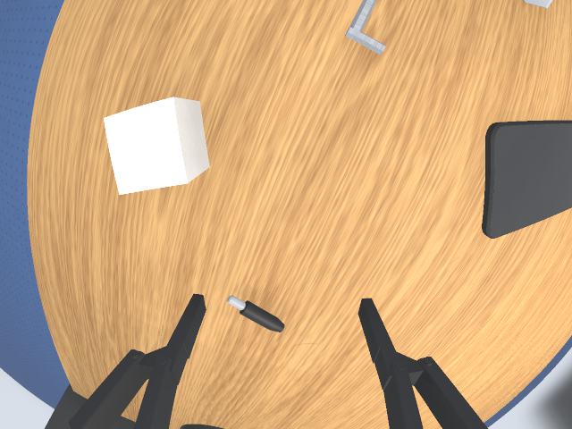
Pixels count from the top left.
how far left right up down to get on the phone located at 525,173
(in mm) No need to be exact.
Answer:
right 159 millimetres, then up 84 millimetres
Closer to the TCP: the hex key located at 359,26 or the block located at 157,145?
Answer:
the block
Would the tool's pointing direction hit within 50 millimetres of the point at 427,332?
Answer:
no
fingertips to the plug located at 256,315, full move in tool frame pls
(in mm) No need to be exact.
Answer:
left 15 millimetres, then down 7 millimetres, then back 0 millimetres
